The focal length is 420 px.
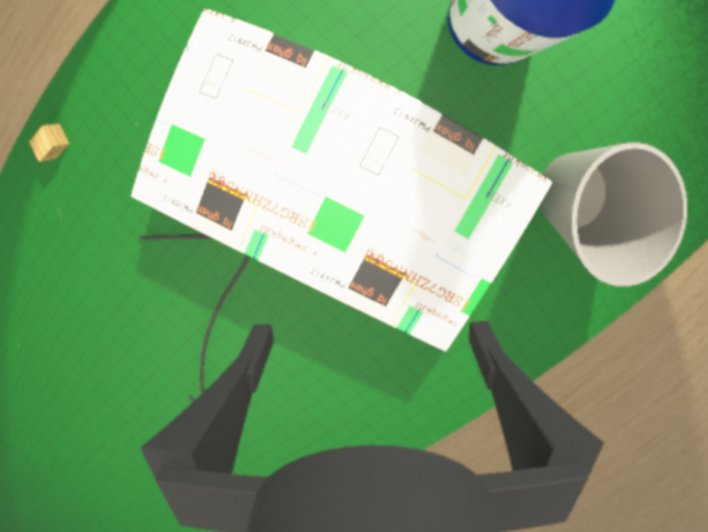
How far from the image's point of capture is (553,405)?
0.106 m

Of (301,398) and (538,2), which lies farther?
(301,398)

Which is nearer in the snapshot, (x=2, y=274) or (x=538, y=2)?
(x=538, y=2)

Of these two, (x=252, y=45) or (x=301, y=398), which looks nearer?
(x=252, y=45)

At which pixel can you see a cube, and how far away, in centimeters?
(49,141), 27.9 centimeters

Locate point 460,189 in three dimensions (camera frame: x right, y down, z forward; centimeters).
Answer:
(6.5, -4.8, 24.6)

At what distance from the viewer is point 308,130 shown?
24.1 centimetres

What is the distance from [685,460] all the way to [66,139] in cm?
245.7

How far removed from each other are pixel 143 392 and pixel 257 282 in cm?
18.9

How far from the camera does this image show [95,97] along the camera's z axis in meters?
0.288

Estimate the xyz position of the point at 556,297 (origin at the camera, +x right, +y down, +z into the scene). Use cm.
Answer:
(17.0, 2.5, 31.9)

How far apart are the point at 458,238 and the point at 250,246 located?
134mm

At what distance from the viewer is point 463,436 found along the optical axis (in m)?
1.405

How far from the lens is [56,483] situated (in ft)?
1.520

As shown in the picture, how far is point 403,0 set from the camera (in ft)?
0.841

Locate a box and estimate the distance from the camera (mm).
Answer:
(334, 179), 250 mm

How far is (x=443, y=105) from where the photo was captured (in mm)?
280

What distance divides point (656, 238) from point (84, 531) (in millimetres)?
863

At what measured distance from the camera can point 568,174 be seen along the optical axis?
0.757 feet

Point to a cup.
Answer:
[617,210]
